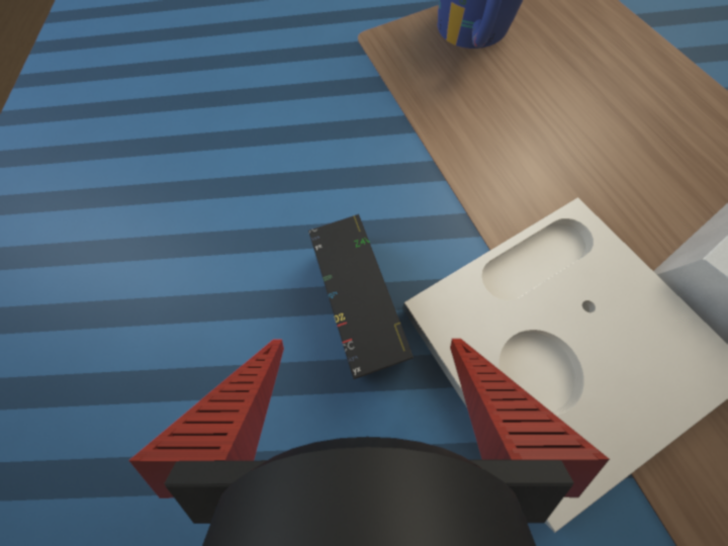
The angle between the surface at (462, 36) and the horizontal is 82 deg.
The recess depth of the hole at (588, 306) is 0.5 cm.
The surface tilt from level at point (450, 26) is 83 deg.
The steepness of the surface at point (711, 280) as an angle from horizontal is 90 deg.
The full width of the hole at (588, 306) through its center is 0.8 cm.
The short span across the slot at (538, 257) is 2.8 cm.
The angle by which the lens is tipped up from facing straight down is 19 deg.
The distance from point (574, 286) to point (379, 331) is 12.3 cm.
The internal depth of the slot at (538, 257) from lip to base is 0.8 cm.
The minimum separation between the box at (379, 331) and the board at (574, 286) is 0.9 cm.
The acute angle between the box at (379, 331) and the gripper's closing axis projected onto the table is 72 deg.
